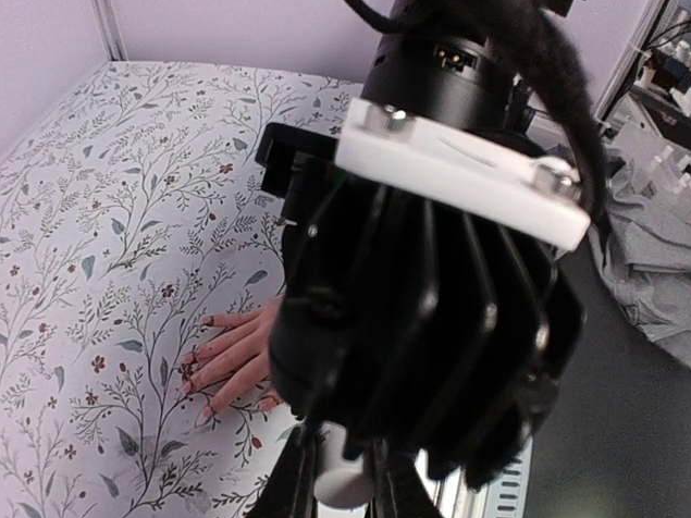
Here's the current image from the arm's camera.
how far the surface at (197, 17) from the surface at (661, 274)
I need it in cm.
87

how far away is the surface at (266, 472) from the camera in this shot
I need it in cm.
27

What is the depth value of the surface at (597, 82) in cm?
49

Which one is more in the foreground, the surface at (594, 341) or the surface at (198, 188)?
surface at (594, 341)

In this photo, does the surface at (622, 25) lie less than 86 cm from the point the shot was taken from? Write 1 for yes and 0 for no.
1

